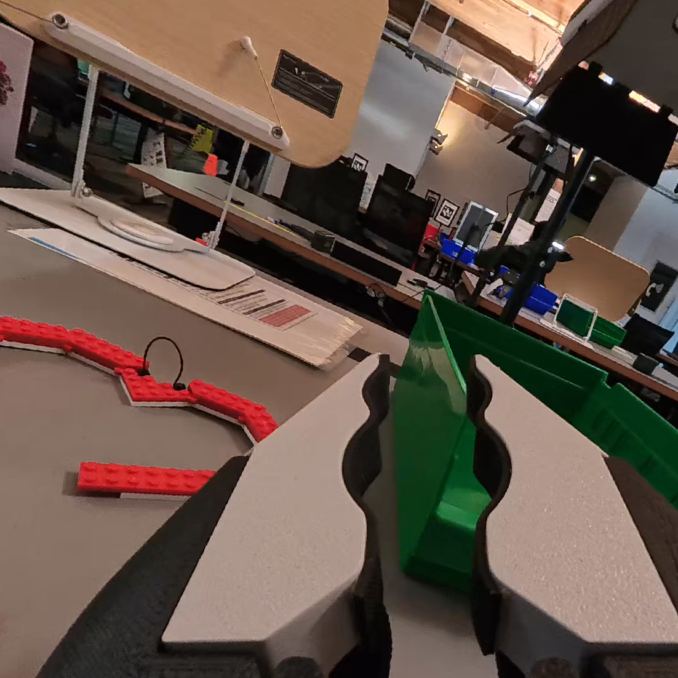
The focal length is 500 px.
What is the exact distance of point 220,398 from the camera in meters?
0.319

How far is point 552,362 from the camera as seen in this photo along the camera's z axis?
47.6 centimetres

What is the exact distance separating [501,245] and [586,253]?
1.149 ft

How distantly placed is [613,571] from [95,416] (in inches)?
10.79

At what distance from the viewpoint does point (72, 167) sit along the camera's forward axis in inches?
174.48

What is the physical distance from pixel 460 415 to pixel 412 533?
0.072m

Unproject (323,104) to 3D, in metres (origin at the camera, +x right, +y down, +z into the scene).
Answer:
(-0.010, -0.255, 0.603)

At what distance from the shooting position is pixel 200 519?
0.084 m

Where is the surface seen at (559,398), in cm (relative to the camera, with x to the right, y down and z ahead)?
(23.0, 6.2, 48.1)

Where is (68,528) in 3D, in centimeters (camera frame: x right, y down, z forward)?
(-10.3, 7.6, 20.8)

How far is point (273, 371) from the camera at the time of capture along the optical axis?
1.394 ft

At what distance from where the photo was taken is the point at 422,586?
0.238m

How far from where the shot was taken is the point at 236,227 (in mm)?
1938

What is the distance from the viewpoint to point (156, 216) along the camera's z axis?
438.8 centimetres

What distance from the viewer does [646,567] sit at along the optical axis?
62 mm
